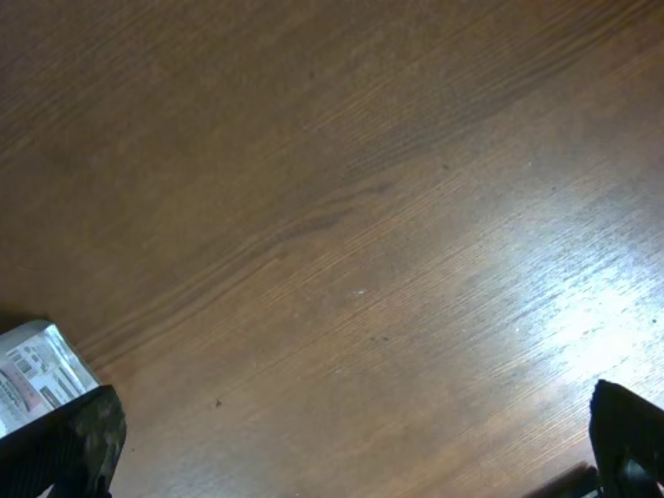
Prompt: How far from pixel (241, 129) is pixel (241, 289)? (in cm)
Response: 12.5 centimeters.

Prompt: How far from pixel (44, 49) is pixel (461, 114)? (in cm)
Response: 30.7 centimeters.

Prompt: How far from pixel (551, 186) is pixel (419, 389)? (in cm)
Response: 19.8 centimeters.

